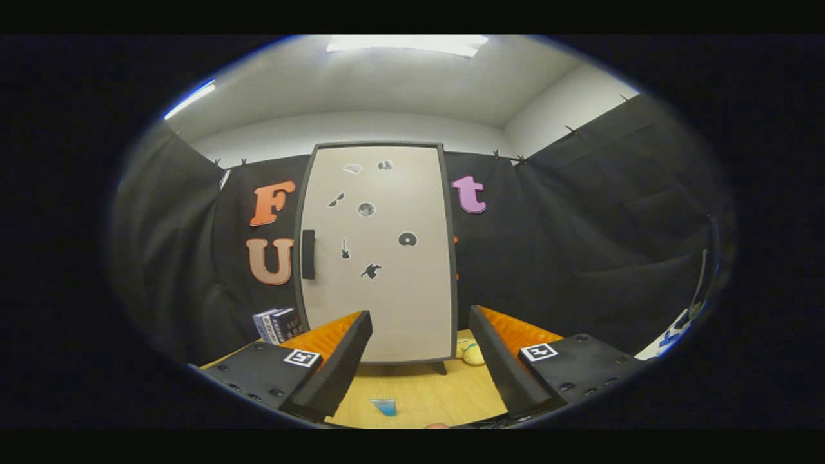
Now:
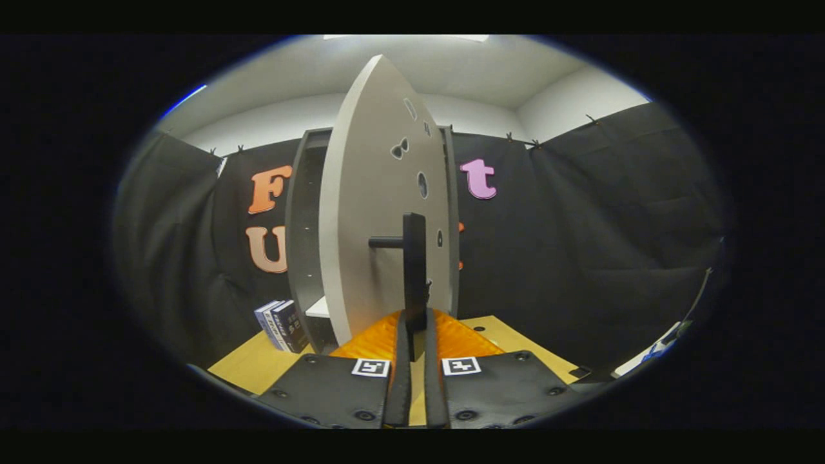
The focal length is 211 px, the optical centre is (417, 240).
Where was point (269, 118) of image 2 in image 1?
[269, 138]
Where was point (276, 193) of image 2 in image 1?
[278, 207]
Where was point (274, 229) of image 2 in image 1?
[275, 242]
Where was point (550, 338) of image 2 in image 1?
hidden
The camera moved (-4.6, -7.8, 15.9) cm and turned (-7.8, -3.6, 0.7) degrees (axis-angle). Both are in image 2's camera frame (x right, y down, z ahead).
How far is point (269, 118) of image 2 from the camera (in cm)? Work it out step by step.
Same point in image 1: (269, 138)
Lens distortion: too large to triangulate
Estimated depth ≈ 130.8 cm
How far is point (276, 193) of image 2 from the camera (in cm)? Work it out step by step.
Same point in image 1: (278, 207)
Lens distortion: too large to triangulate
Estimated depth ≈ 91.2 cm
